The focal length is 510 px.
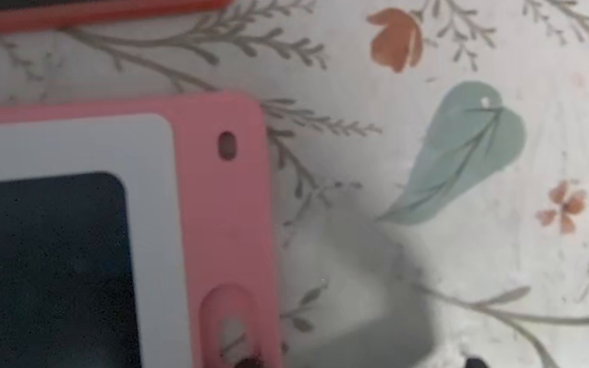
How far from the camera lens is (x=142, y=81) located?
9.2 cm

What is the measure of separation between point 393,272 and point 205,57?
5.3 cm

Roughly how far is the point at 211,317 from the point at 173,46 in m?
0.04

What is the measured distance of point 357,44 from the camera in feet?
0.30

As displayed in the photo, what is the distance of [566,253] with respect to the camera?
0.10 metres

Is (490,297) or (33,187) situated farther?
(490,297)

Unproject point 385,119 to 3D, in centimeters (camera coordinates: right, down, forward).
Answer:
(1.8, -1.2, 9.6)

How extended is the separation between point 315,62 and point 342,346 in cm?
5.2

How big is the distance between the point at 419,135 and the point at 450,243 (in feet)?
0.07

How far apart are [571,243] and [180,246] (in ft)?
0.26

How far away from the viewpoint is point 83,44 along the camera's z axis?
90mm

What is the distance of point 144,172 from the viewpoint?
0.281 feet

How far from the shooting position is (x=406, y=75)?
0.10 metres

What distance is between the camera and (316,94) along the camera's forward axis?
0.09 metres

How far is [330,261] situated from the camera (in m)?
0.10

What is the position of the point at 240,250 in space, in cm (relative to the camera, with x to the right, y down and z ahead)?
(-0.8, 1.0, 9.1)

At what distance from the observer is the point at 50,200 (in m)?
0.09

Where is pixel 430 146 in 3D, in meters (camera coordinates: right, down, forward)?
(0.027, -0.007, 0.098)
